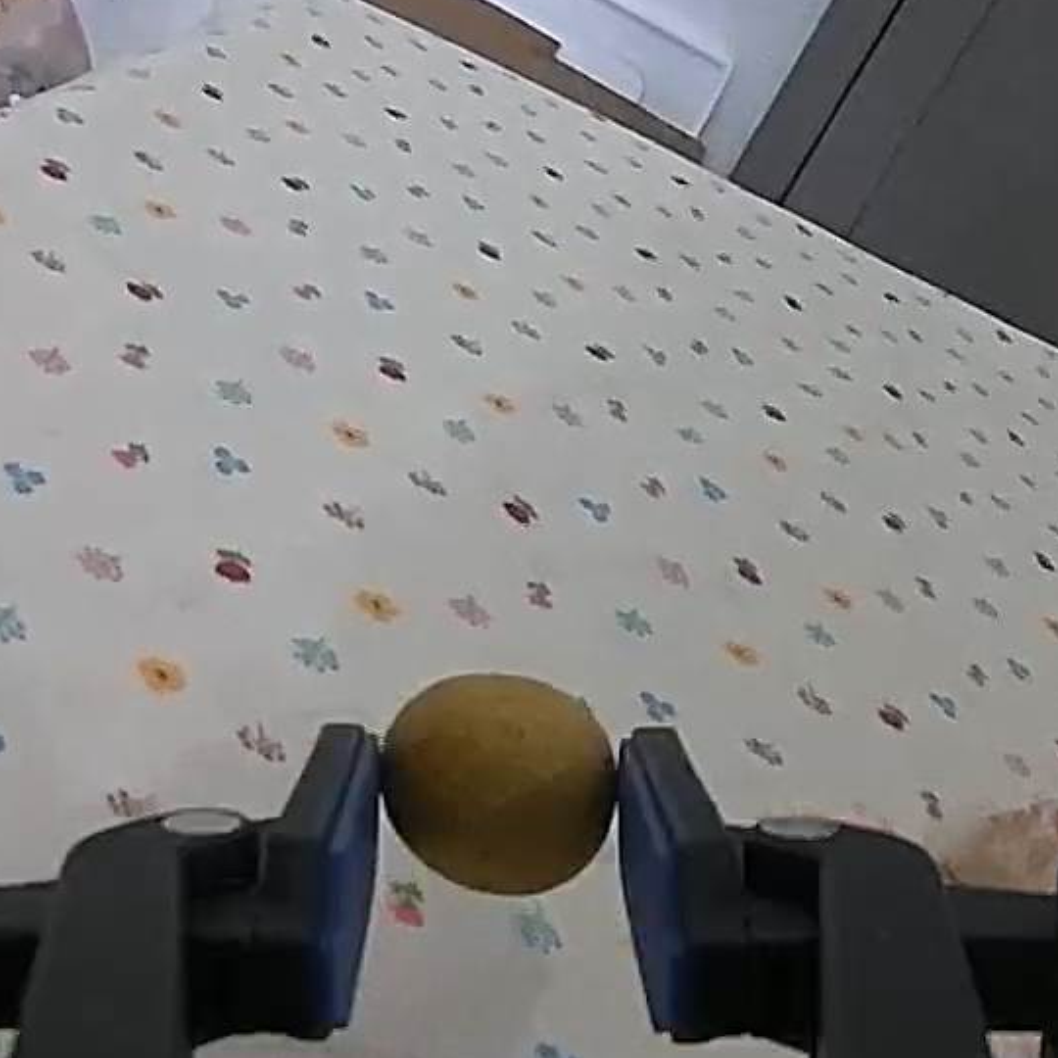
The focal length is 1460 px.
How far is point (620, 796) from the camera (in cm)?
14.2
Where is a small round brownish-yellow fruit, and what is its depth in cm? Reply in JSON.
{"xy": [494, 767], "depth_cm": 13.8}
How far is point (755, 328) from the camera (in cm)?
44.1
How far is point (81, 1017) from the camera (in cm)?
7.5
